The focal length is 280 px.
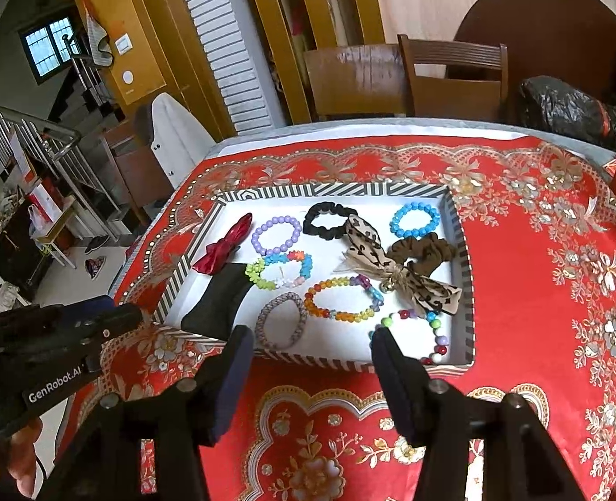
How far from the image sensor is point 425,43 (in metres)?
0.613

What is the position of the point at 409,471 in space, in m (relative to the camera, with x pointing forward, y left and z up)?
(0.155, -0.082, -0.177)

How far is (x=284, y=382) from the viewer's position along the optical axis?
0.767ft

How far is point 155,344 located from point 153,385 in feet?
0.179

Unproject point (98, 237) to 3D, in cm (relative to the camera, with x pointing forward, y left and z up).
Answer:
(208.9, 203.8, 14.5)

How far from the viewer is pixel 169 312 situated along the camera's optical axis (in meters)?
0.297

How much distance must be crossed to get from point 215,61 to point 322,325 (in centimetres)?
112.4

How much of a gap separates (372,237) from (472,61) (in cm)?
83.9

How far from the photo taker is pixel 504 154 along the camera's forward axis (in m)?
0.387

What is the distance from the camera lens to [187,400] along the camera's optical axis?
0.068 meters

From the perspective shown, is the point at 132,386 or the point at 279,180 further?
the point at 279,180

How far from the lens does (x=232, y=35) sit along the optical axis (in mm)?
787

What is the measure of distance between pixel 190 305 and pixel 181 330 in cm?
7.3

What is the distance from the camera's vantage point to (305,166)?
18.38 inches

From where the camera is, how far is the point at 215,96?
100.9cm

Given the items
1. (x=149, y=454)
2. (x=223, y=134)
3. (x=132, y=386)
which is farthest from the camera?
(x=223, y=134)

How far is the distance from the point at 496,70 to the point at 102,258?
277.8cm

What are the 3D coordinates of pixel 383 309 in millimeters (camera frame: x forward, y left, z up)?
(259, -75, -58)

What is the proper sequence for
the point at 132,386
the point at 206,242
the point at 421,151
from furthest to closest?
the point at 421,151
the point at 206,242
the point at 132,386

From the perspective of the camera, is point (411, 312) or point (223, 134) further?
point (223, 134)

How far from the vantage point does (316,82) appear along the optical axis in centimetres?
87.6

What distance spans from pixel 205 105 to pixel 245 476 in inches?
49.34

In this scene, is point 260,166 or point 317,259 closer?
point 317,259
